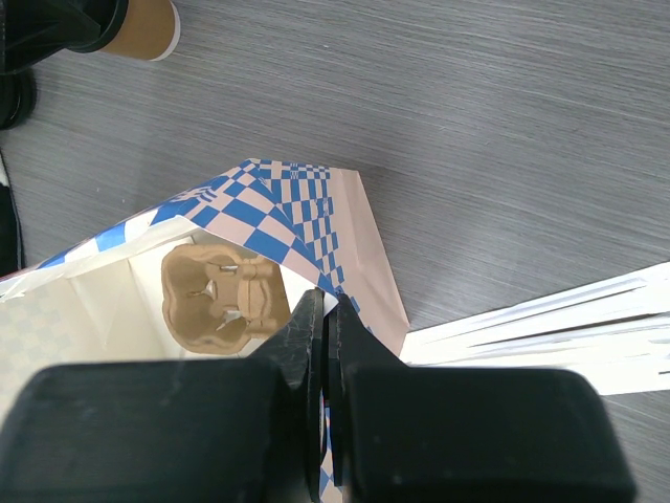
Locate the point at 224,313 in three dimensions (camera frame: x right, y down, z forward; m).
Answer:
(-0.106, 0.059, 0.388)

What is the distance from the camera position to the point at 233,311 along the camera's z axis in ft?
1.266

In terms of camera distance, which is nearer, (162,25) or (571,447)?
(571,447)

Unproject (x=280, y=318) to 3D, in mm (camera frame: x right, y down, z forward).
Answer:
(-49, 58, 354)

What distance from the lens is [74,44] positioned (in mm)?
293

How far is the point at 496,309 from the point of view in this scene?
14.36 inches

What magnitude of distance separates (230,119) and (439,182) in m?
0.206

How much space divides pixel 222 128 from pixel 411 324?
0.861ft

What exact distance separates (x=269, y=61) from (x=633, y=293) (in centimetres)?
37.3

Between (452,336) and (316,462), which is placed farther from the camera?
(452,336)

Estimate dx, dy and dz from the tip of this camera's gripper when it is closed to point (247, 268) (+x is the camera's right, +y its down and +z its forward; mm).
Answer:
(-74, -3, 204)

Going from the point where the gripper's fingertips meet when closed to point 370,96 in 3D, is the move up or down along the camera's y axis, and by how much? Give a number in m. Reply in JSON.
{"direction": "up", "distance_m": 0.153}

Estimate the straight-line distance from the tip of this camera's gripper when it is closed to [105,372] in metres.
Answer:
0.117

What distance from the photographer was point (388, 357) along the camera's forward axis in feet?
0.286

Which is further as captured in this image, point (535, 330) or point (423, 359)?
point (423, 359)

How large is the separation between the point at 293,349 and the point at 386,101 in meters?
0.312

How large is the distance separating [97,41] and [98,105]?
13.6 centimetres

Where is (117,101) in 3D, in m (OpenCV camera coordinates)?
(-0.227, -0.155, 0.421)

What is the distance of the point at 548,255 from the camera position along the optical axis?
1.138ft

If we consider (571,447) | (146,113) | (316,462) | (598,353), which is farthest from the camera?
(146,113)

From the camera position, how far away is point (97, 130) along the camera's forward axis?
0.433 m

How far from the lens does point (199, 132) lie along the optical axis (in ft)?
1.329

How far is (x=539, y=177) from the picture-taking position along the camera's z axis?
0.338 metres

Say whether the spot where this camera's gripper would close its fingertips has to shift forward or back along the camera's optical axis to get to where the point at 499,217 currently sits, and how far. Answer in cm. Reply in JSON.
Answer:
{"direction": "forward", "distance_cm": 20.2}

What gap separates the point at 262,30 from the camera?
372mm

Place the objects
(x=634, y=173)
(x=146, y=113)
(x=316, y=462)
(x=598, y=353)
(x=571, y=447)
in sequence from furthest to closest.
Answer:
(x=146, y=113) → (x=598, y=353) → (x=634, y=173) → (x=316, y=462) → (x=571, y=447)

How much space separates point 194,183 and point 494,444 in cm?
42.5
